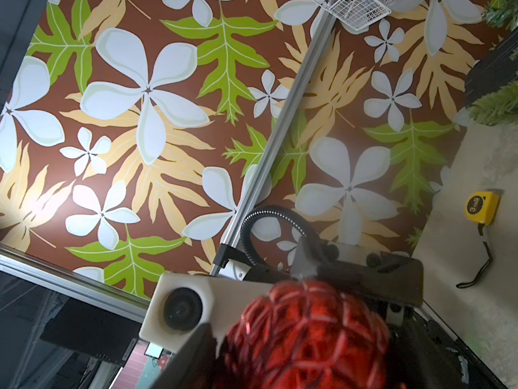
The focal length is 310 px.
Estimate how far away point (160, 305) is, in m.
0.166
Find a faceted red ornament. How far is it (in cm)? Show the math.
Position in the image: (300, 380)
Edges: (219, 360), (385, 360)
Size in the image = 385 − 219 = 166 px
True size ≈ 4.7 cm
Distance from the camera = focal length × true size / size in the image = 310 × 4.7 / 166 = 8.8 cm
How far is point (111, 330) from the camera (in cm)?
78.4
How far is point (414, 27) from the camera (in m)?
0.758
